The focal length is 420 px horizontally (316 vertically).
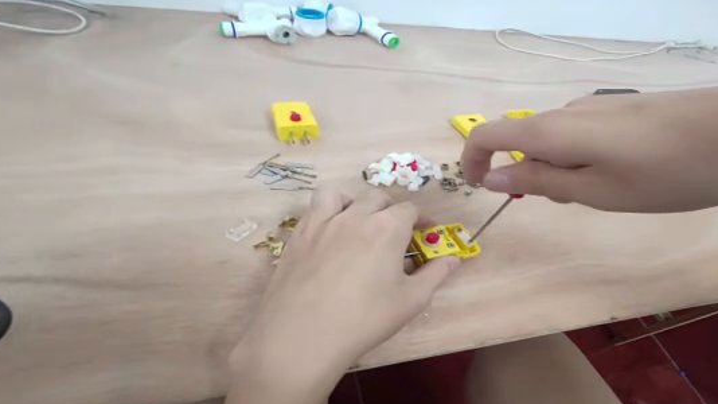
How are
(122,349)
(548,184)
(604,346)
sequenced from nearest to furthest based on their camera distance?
(548,184)
(122,349)
(604,346)

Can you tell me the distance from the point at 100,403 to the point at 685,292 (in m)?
0.385

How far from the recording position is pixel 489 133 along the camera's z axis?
20.8 cm

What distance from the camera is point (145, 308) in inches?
10.49

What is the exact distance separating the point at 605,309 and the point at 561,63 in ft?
1.577

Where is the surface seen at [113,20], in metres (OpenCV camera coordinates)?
(-0.274, -0.273, 0.539)

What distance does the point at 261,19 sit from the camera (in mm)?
528

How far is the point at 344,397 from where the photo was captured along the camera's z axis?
1116 mm

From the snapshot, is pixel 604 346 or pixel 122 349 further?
pixel 604 346

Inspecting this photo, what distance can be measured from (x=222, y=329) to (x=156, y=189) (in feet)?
0.511

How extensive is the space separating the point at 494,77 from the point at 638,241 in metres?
0.324

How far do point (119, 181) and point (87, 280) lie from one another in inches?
4.20

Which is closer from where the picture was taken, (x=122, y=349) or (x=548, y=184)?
(x=548, y=184)

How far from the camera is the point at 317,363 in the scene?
191 mm

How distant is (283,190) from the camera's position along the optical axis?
1.125 ft

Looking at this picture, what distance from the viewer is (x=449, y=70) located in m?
0.524

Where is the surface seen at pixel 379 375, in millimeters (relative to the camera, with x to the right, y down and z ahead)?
(58, 590, 1072)

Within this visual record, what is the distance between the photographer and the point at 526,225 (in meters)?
0.339

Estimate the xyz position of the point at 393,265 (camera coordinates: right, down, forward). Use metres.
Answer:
(0.019, 0.044, 0.220)

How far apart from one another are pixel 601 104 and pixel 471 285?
181 mm

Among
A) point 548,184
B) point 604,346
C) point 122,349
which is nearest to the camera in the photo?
point 548,184

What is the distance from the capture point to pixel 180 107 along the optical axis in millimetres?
428
